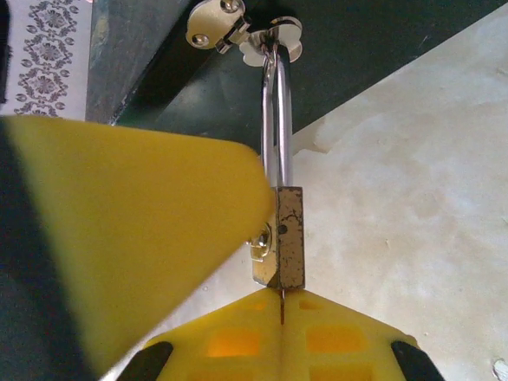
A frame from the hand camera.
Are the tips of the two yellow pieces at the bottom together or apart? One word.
Together
Tell me the along-axis distance from the gripper's tips to the silvery metal hasp located at (277, 38).
4.3 cm
What lateral and vertical jog brings the TCP onto the line toward the silvery metal hasp located at (277, 38)?
left by 0.0 cm; up by 6.5 cm
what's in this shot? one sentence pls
A gripper with yellow fingers is at the bottom end of a worn, long-shackled padlock, with a dark green object and a pale, stained surface behind it.
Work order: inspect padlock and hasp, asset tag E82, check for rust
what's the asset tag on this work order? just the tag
E82
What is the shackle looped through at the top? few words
Metal fitting on the dark green object
